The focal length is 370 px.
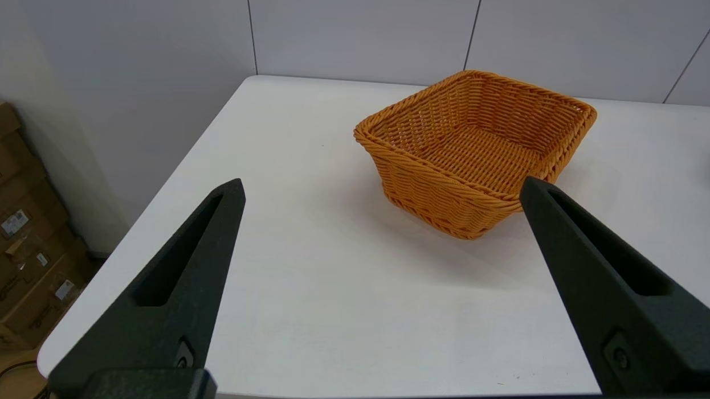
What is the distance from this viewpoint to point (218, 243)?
9.5 cm

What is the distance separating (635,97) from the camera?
713 millimetres

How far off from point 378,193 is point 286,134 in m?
0.182

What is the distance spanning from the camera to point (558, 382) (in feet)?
0.912

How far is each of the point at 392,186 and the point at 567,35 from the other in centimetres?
49.2

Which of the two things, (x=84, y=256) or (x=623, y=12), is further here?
(x=84, y=256)

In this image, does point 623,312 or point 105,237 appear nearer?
point 623,312

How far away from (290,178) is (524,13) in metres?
0.499

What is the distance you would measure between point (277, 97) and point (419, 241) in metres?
0.382

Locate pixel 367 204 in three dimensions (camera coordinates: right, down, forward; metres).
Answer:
(0.014, 0.005, 0.431)

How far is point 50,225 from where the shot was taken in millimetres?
987

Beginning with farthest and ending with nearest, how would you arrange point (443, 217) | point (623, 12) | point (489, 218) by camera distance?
point (623, 12) > point (443, 217) > point (489, 218)

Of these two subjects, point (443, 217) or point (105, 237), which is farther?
point (105, 237)

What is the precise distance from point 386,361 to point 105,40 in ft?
2.469

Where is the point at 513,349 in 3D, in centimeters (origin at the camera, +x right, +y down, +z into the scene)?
(13.1, 12.4, 29.8)

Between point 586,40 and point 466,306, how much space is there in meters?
0.585

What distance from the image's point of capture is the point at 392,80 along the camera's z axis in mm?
709

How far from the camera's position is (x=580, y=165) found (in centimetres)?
52.1

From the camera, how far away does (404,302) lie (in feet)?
1.075

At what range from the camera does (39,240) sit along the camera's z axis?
961 mm

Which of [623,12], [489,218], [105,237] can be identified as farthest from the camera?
[105,237]

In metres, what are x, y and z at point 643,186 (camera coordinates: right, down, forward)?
(0.393, -0.018, 0.491)

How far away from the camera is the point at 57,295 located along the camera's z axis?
3.439ft
